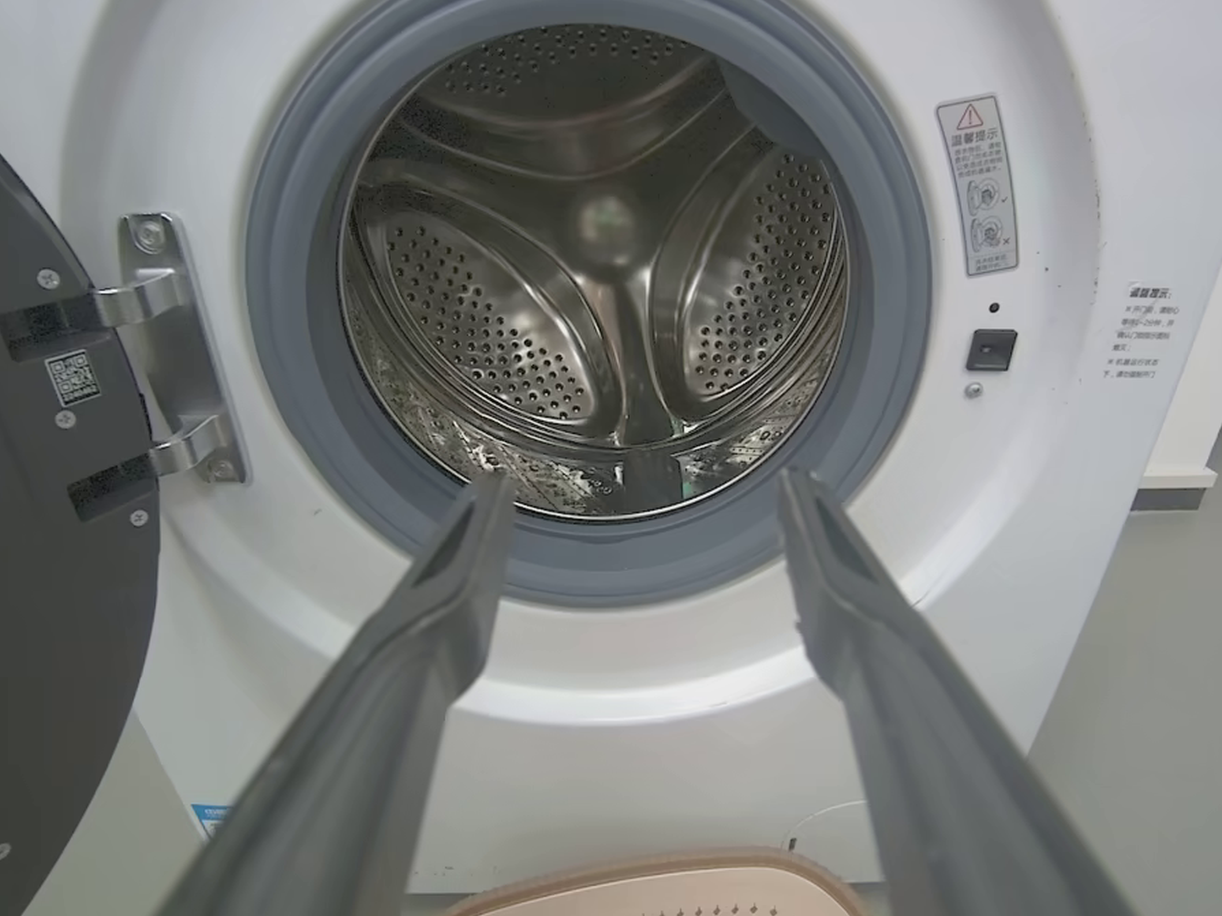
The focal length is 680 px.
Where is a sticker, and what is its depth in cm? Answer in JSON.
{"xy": [970, 119], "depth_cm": 30.0}
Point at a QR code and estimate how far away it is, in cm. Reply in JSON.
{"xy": [71, 369], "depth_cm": 27.6}
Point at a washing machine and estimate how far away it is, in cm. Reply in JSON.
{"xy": [277, 253], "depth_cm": 31.9}
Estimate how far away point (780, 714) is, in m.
0.444
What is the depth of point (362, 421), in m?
0.402
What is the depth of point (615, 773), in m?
0.466
